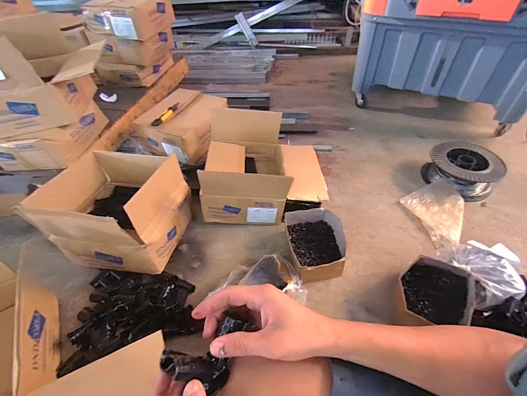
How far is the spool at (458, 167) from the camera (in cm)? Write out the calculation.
Edge pixels: (431, 149), (501, 180)
True size ≈ 28.9 cm
Apparent size = √((501 - 431)² + (180 - 149)²) = 77 px
Focal length ≈ 260 px
Distance from the camera = focal length × true size / apparent size = 260 × 28.9 / 77 = 97.6 cm
